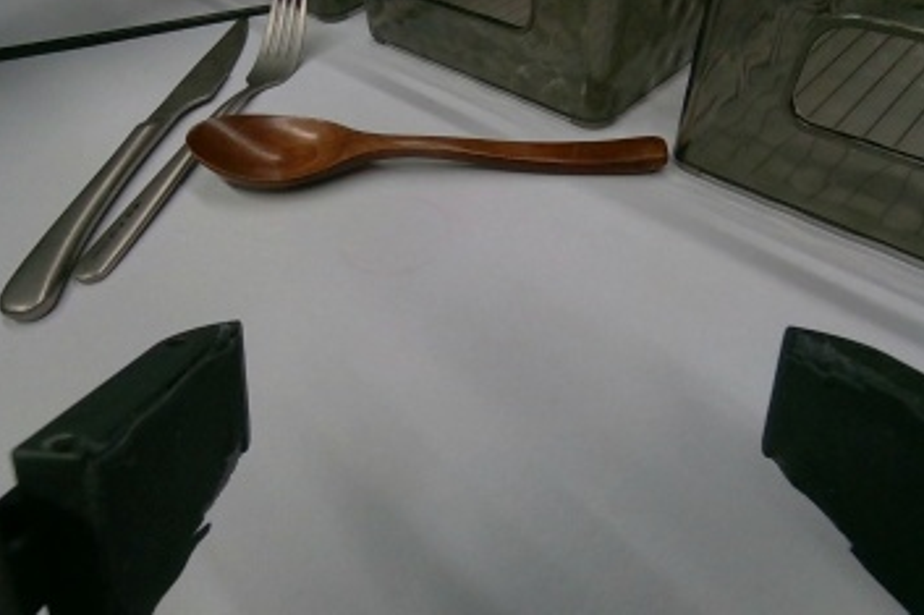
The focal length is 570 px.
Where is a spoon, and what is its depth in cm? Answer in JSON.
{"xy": [268, 150], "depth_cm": 21.6}
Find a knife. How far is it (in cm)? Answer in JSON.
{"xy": [32, 289], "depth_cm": 19.3}
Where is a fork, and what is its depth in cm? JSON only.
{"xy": [278, 51], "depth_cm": 29.5}
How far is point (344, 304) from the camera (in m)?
0.180
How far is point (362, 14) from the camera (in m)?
0.323
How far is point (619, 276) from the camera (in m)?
0.176
